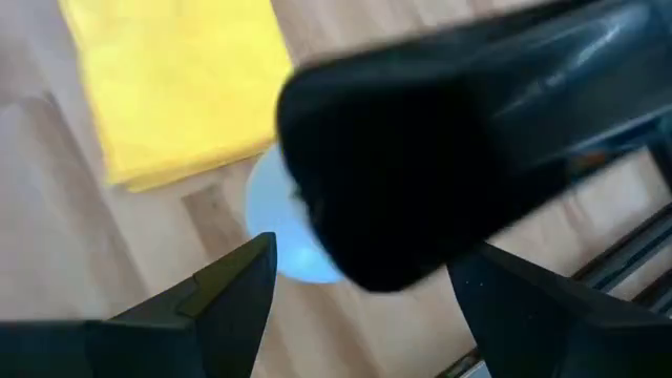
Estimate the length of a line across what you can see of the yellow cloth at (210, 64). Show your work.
Actual size ≈ 14.3 cm
Opposite edges: (88, 98), (282, 45)
Apparent size = √((282 − 88)² + (98 − 45)²) = 201 px
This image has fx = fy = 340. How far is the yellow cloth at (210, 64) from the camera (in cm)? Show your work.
Depth = focal length × actual size / apparent size = 340 × 14.3 / 201 = 24.2 cm
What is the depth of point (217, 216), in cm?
25.6
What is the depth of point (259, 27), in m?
0.27
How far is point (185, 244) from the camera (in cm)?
24.9
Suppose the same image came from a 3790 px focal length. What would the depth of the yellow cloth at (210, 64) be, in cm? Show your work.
Depth = focal length × actual size / apparent size = 3790 × 14.3 / 201 = 269.6 cm
